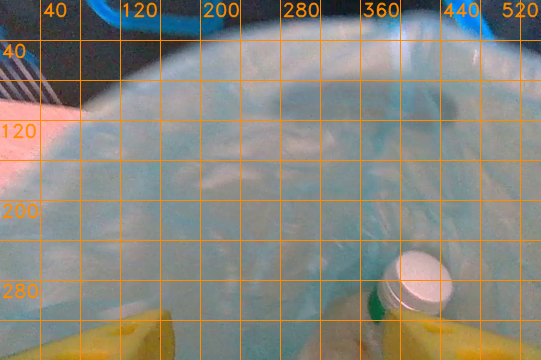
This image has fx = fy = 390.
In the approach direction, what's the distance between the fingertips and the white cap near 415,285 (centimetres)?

approximately 11.0 cm

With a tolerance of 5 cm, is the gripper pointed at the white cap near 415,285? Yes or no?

no

